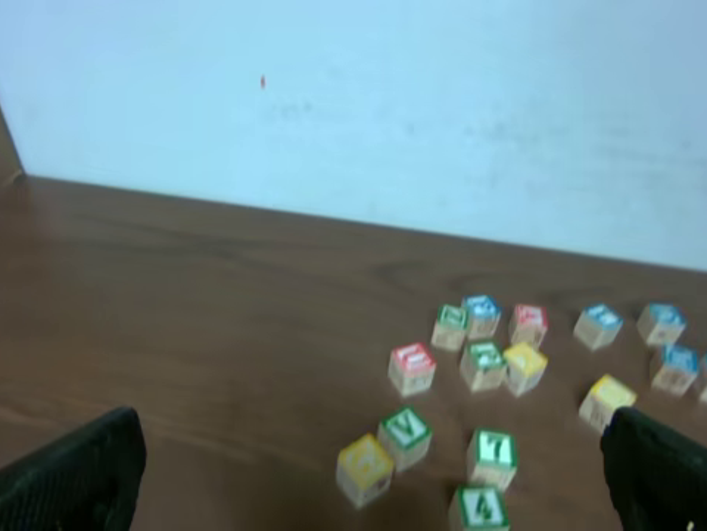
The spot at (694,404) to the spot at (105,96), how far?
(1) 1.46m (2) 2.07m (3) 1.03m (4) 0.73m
(4) 0.73m
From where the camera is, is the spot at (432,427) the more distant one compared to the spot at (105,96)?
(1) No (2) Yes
(1) No
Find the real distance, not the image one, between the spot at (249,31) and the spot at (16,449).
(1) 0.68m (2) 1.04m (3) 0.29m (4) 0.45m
(4) 0.45m
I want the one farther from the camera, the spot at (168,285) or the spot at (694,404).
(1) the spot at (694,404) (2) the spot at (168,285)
(2) the spot at (168,285)
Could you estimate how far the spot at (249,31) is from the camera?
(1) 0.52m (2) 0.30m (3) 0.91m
(1) 0.52m
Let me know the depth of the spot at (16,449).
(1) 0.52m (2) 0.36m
(2) 0.36m
